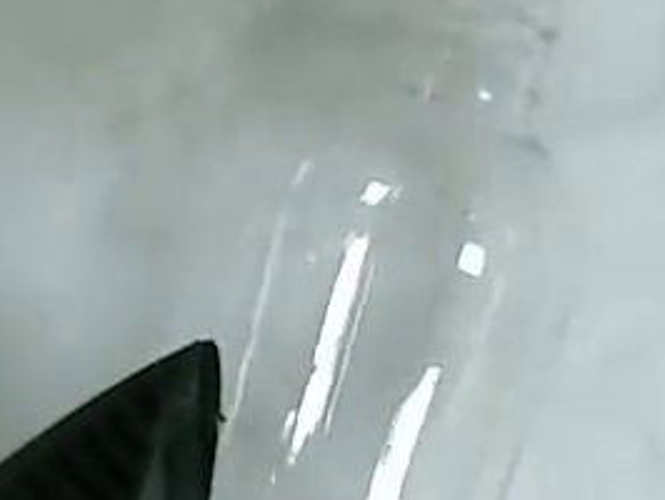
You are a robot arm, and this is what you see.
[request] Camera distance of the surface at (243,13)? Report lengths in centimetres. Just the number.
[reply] 16.0
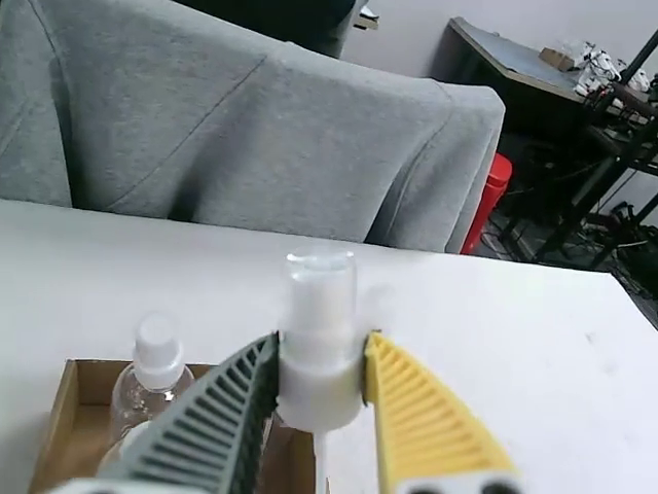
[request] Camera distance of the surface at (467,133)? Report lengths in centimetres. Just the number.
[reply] 45.3
